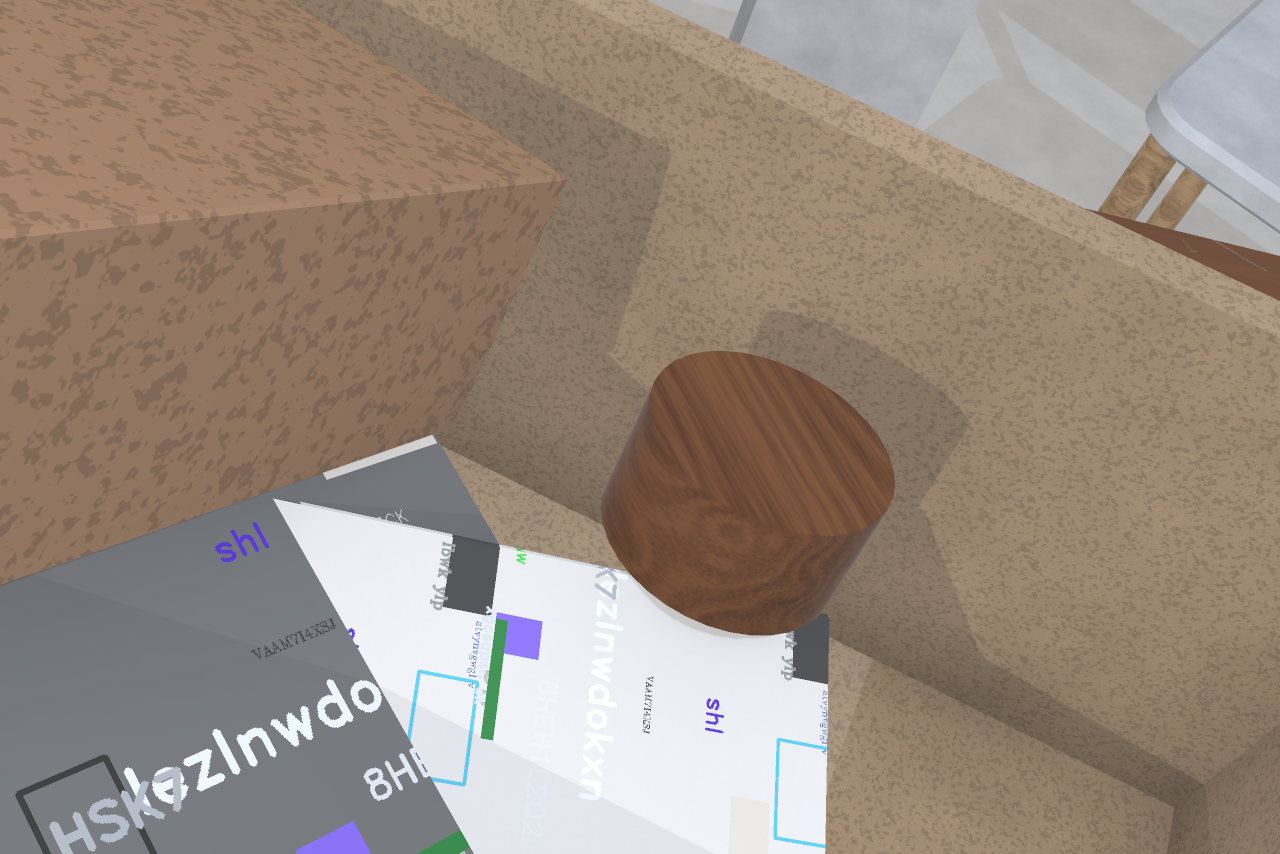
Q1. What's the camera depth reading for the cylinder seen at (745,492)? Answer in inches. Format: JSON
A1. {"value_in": 11.7}

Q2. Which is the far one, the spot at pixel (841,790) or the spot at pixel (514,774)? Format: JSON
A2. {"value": "spot at pixel (841,790)"}

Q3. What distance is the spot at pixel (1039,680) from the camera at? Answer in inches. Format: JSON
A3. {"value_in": 17.2}

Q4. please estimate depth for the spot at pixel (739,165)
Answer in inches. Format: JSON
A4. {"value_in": 13.9}

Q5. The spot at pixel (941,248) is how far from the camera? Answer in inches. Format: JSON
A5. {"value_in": 13.7}

